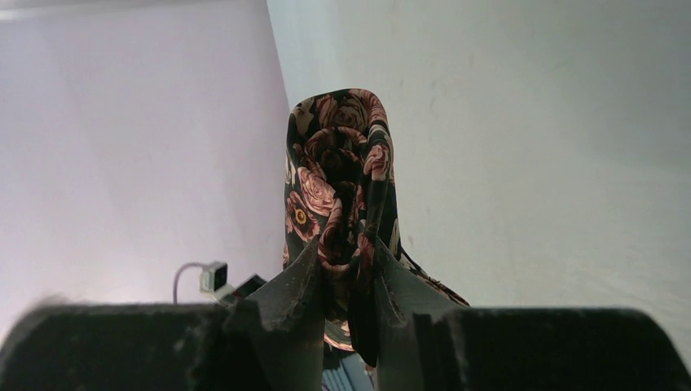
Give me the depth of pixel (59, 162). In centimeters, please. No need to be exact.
72 cm.
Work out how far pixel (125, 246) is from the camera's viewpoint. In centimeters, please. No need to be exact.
82 cm.
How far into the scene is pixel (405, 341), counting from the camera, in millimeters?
60 mm.
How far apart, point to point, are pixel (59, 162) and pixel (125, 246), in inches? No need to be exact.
9 in.
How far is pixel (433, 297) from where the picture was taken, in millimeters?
78 mm.
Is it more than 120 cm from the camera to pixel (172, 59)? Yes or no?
No.
